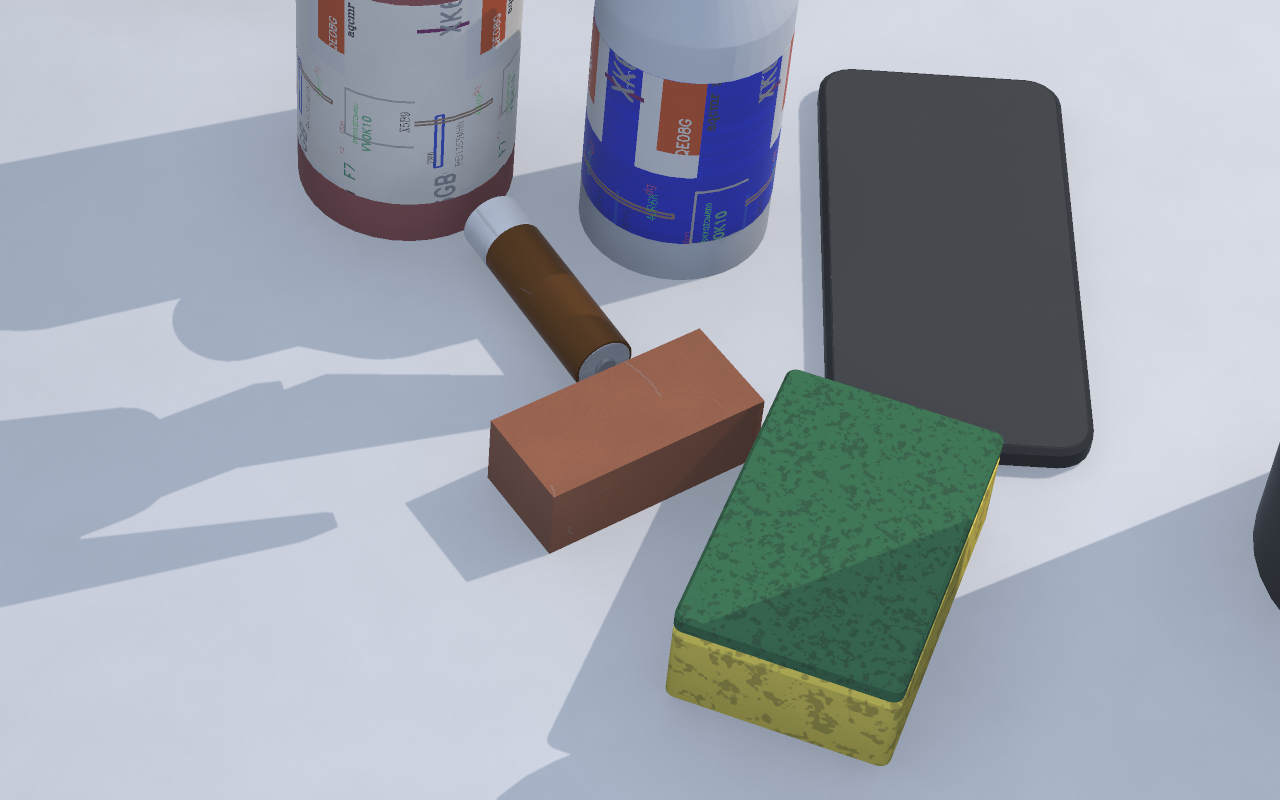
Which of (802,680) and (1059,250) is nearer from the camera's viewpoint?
(802,680)

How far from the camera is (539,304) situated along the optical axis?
917 mm

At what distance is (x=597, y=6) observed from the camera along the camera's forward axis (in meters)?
0.900

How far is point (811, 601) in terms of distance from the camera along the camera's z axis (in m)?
0.827

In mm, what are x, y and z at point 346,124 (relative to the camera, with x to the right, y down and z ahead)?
(-83, -78, 922)

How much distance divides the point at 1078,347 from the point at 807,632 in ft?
0.512

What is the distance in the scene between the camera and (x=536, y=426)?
2.868ft

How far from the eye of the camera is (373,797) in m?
0.818

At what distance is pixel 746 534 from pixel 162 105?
25.5 cm

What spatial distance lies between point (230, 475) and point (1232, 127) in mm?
337

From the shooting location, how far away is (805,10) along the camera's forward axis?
103.2 cm

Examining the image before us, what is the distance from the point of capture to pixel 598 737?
2.741ft

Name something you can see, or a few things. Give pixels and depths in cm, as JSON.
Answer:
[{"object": "battery", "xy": [545, 289], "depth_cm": 91.7}, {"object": "block", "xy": [623, 439], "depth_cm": 87.3}]

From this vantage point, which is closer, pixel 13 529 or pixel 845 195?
pixel 13 529

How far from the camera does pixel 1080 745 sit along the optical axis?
33.25 inches

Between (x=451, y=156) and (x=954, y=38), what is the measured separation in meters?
0.188

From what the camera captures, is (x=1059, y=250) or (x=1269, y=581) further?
(x=1059, y=250)

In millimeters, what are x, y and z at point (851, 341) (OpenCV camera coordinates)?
(60, -17, 925)
